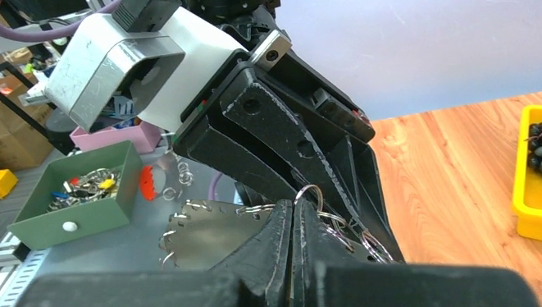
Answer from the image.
What's the depth to the green parts box at (72, 219)? Answer: 61.7 cm
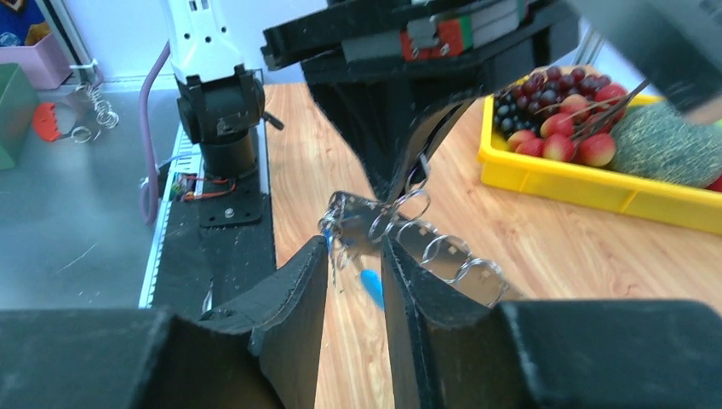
What's the depth to the spot at pixel (415, 234)? Answer: 18.1 cm
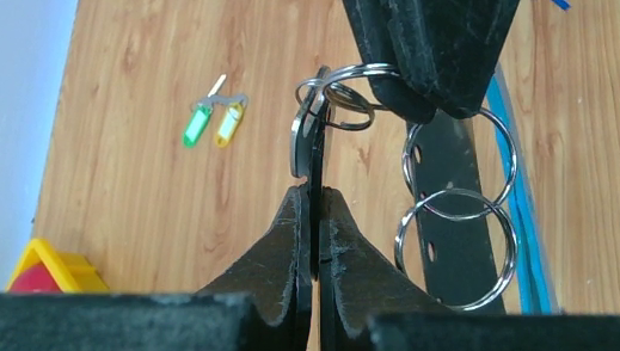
What's the depth to the loose keys at (196, 124)? Answer: 54.8 cm
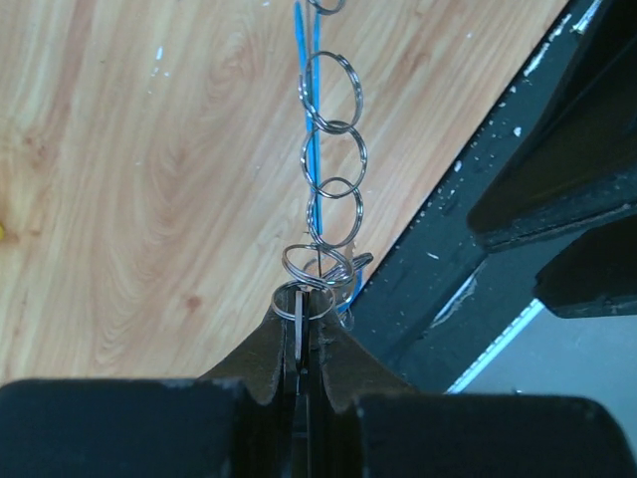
What's the depth to the spot at pixel (439, 360)? Answer: 37.5 cm
